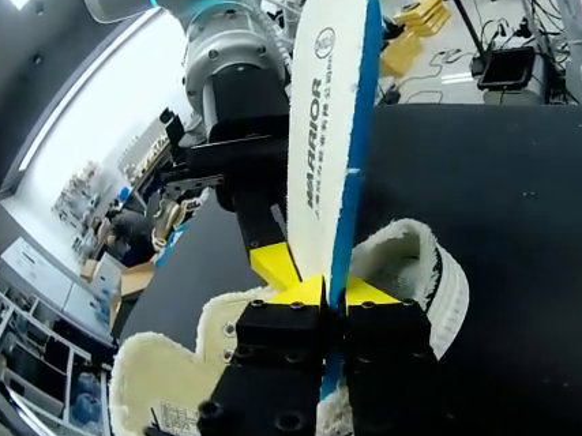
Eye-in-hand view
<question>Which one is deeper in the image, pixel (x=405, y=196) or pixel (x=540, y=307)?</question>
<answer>Pixel (x=405, y=196)</answer>
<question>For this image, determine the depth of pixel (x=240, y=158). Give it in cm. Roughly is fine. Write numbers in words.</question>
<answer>Eighteen centimetres</answer>
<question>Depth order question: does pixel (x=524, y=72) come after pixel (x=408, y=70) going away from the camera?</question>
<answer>No</answer>
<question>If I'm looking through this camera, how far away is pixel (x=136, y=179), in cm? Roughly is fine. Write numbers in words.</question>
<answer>Three hundred seventy-seven centimetres</answer>
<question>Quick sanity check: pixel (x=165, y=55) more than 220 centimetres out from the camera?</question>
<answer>Yes</answer>
